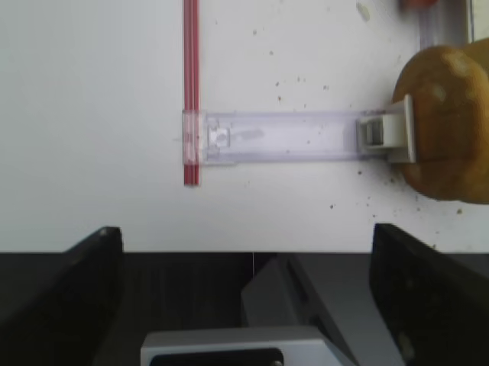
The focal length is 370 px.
How far ahead along the tool axis is the red strip at pixel (189, 57) from the TCP in millimetres? A rough figure will do. Return JSON.
Answer: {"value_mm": 171}
side-to-side offset of the red strip at pixel (189, 57) from fingertips
Use millimetres. A rough figure will do. Return JSON. Count right as positive.
Answer: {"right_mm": -39}
